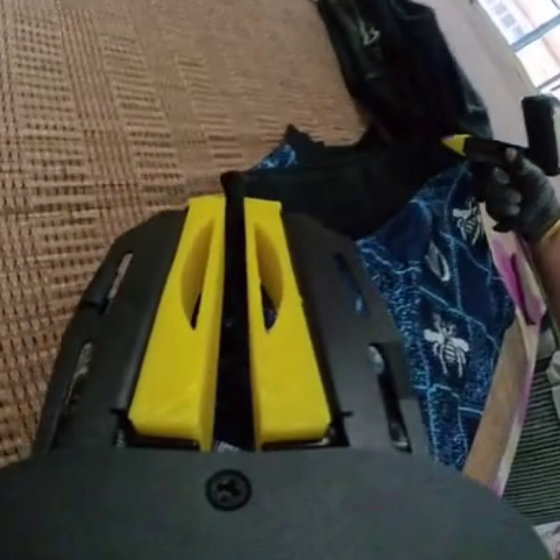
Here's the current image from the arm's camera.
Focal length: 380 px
which one closer to camera, the spot at pixel (478, 17) or the woven mat at (18, 48)?
The woven mat at (18, 48)
Distance of the spot at pixel (7, 375) from the lens? Say it as you would aloud.
Five inches
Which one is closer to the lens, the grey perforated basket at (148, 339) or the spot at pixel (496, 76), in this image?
Grey perforated basket not found
